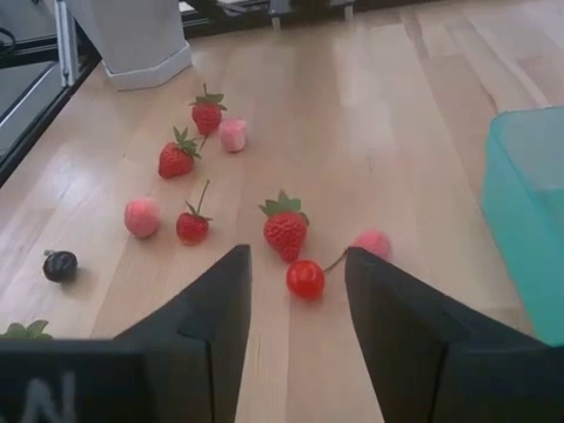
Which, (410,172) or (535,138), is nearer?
(535,138)

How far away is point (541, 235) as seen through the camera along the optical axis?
0.21 m

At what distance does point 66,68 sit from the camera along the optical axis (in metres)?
0.57

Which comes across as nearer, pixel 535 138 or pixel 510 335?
pixel 510 335

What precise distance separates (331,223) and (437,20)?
1.248 ft

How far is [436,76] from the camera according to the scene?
42.3 cm

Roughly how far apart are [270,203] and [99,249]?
0.512 ft

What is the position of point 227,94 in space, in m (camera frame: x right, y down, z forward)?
(-0.068, -0.145, 0.468)

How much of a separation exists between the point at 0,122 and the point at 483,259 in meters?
3.10

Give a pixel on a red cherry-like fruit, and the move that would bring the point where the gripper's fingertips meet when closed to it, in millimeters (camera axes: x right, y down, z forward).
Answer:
[306, 279], offset (10, 25, 138)

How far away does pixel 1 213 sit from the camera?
1.235 ft

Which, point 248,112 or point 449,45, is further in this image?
point 449,45

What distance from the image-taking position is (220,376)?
7.3cm

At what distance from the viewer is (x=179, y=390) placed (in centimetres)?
5.1

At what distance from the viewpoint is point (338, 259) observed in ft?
0.92

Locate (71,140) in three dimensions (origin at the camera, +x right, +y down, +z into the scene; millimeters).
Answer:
(-260, -88, 454)

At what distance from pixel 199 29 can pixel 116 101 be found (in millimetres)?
193

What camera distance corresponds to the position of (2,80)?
9.949 ft
